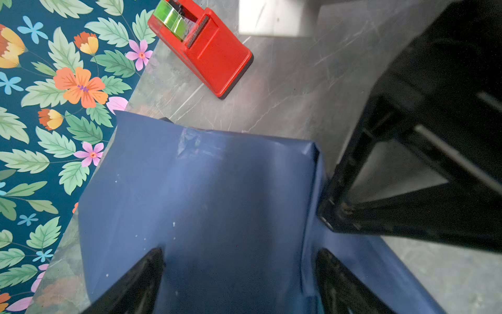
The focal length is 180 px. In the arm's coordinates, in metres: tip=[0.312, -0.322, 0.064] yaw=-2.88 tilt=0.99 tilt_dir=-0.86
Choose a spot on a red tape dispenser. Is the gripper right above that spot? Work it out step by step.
Red tape dispenser: at (176, 31)
Spot straight below the gripper: (279, 252)
Error right in the image ≈ -0.079 m
Error up in the image ≈ 0.222 m
Image right, in the arm's axes = (cos(yaw), sin(yaw)) = (cos(-2.88), sin(-2.88)) = (-0.966, -0.259)
Image up, in the arm's axes = (-sin(yaw), cos(yaw)) = (0.259, -0.966)
Move = error right · image right + error up · image up = -0.079 · (-0.966, -0.259) + 0.222 · (0.259, -0.966) = (0.134, -0.194) m
New position = tip + move = (0.312, -0.322) + (0.134, -0.194) = (0.446, -0.516) m
Distance to move = √(0.134² + (-0.194)²) = 0.236 m
Lined up (within 0.02 m)? 0.236 ≥ 0.02, so no
